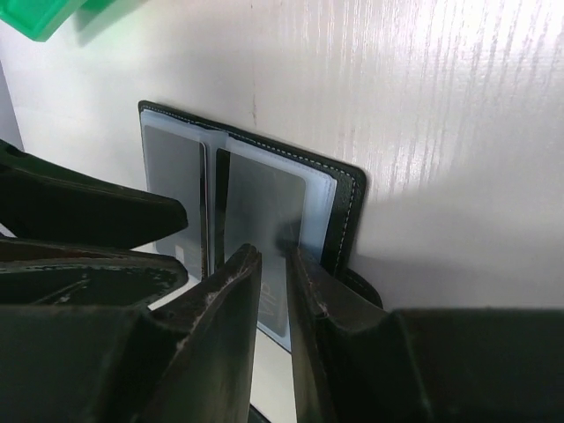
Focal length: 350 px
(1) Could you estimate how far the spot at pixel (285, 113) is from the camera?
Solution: ~142 millimeters
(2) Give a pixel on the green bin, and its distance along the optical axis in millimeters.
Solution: (40, 17), 229 millimeters
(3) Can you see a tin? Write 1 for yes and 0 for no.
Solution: 0
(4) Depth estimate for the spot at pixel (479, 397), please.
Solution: ~28 millimeters
